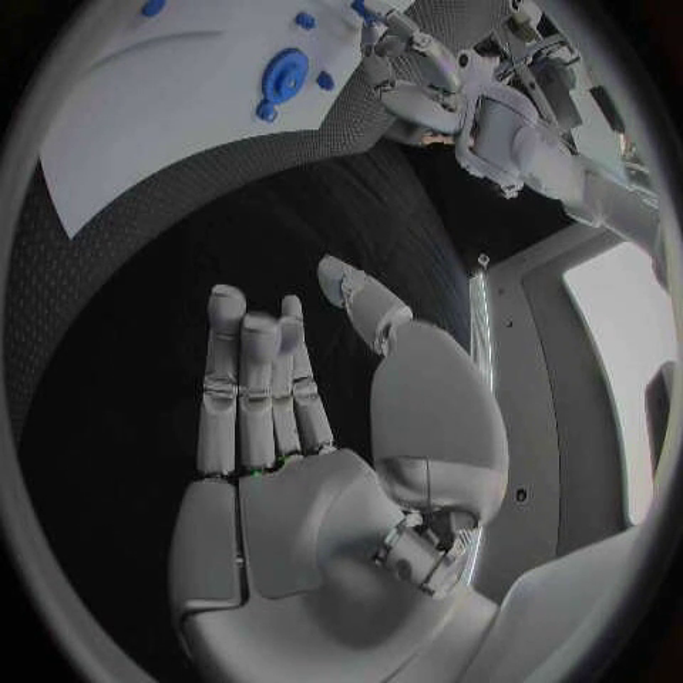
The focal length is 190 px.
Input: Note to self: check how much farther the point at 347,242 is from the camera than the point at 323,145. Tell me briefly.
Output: 25 inches.
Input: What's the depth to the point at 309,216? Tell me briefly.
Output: Its depth is about 33 inches.
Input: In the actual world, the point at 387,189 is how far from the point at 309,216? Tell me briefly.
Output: They're about 40 inches apart.
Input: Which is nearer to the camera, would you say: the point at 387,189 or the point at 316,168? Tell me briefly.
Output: The point at 316,168, I think.
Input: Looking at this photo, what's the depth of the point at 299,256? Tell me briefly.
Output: 30 inches.
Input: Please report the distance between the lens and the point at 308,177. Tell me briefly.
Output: I'd estimate 35 inches.
